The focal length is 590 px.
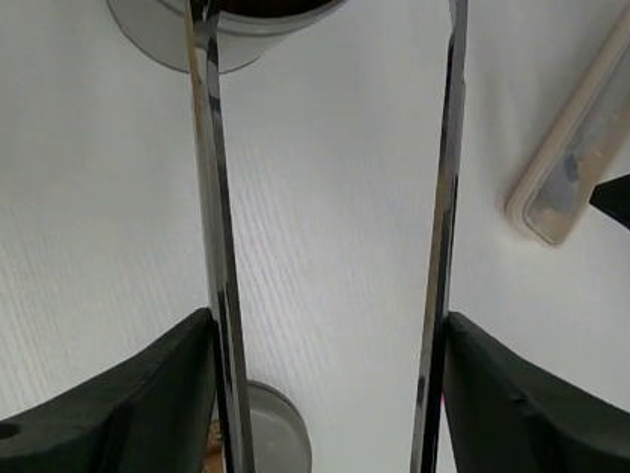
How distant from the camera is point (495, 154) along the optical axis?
1.341 feet

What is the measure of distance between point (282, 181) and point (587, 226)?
0.796ft

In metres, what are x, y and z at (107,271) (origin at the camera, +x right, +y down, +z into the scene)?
(-0.119, 0.021, 0.343)

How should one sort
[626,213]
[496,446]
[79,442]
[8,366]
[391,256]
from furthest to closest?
[391,256] > [8,366] > [626,213] > [496,446] > [79,442]

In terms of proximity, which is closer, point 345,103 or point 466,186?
point 345,103

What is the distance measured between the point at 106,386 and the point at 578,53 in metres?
0.424

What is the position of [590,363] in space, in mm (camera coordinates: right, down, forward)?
(223, 103, 464)

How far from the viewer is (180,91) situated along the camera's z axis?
34.1cm

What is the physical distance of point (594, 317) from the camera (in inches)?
18.04

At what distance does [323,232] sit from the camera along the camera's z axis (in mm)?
379

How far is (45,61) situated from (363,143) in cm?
18.8

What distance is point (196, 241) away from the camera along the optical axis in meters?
0.356

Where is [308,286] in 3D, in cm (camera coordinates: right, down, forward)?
(-0.4, 3.3, 38.1)

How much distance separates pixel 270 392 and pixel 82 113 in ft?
0.664

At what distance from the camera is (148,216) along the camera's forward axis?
1.133 ft

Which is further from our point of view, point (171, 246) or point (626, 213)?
point (171, 246)

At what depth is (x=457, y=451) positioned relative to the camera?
0.393ft

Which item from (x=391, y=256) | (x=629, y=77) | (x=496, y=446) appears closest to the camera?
(x=496, y=446)

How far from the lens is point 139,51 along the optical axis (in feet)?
1.090

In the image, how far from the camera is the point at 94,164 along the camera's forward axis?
333 millimetres

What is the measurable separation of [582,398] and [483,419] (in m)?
0.018

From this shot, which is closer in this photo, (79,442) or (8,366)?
(79,442)

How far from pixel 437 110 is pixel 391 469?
0.840ft
